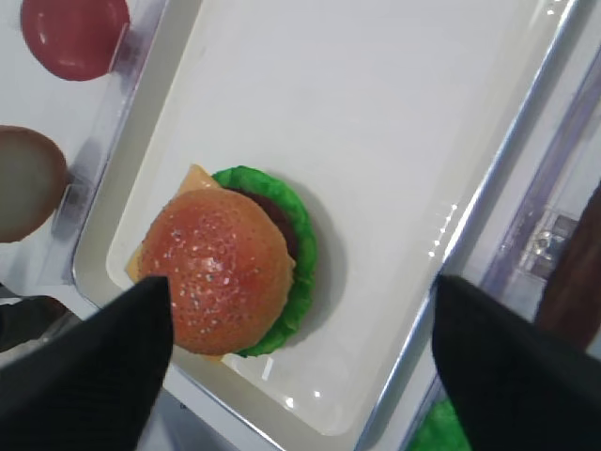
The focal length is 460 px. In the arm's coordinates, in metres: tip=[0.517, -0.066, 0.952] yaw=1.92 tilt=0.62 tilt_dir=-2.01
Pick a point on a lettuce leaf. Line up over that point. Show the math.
Lettuce leaf: pixel (247, 178)
Where the gripper would land: (422, 265)
Gap right in the image ≈ -0.106 m
Gap up in the image ≈ 0.053 m
Image right, in the arm's axes = (cos(yaw), sin(yaw)) = (cos(1.92), sin(1.92)) = (-0.342, 0.940)
Image up, in the arm's axes = (-sin(yaw), cos(yaw)) = (-0.940, -0.342)
Move = gap right * image right + gap up * image up = -0.106 * (-0.342, 0.940) + 0.053 * (-0.940, -0.342) = (-0.014, -0.118) m
New position = tip + move = (0.517, -0.066) + (-0.014, -0.118) = (0.503, -0.184) m
Distance to move = sqrt((-0.014)^2 + (-0.118)^2) = 0.119 m
Lined up before the move (within 0.02 m)? 0.119 >= 0.02, so no
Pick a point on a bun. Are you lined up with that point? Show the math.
Bun: pixel (220, 251)
Where the gripper would land: (422, 265)
Gap right in the image ≈ -0.089 m
Gap up in the image ≈ 0.009 m
Image right, in the arm's axes = (cos(yaw), sin(yaw)) = (cos(1.92), sin(1.92)) = (-0.342, 0.940)
Image up, in the arm's axes = (-sin(yaw), cos(yaw)) = (-0.940, -0.342)
Move = gap right * image right + gap up * image up = -0.089 * (-0.342, 0.940) + 0.009 * (-0.940, -0.342) = (0.022, -0.087) m
New position = tip + move = (0.517, -0.066) + (0.022, -0.087) = (0.539, -0.153) m
Distance to move = sqrt(0.022^2 + (-0.087)^2) = 0.090 m
Lined up (within 0.02 m)? 0.090 >= 0.02, so no
